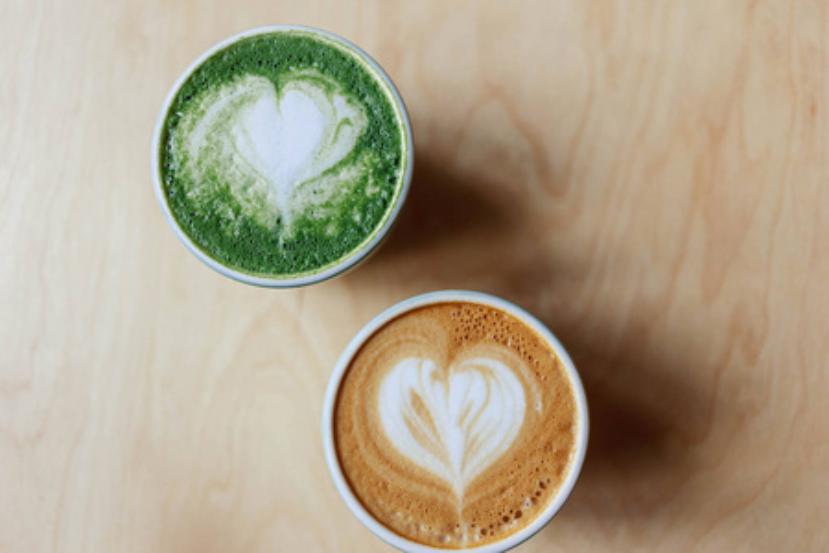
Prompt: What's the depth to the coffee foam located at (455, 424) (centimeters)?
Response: 40.2 cm.

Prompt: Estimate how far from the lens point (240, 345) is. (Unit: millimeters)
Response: 444 mm.

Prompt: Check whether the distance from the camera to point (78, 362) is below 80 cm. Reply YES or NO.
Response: YES.

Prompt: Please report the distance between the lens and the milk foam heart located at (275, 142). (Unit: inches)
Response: 16.3 in.

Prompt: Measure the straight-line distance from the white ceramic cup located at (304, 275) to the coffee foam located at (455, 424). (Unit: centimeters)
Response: 7.3 cm.

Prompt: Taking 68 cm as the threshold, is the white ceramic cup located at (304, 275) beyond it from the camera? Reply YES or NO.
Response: NO.

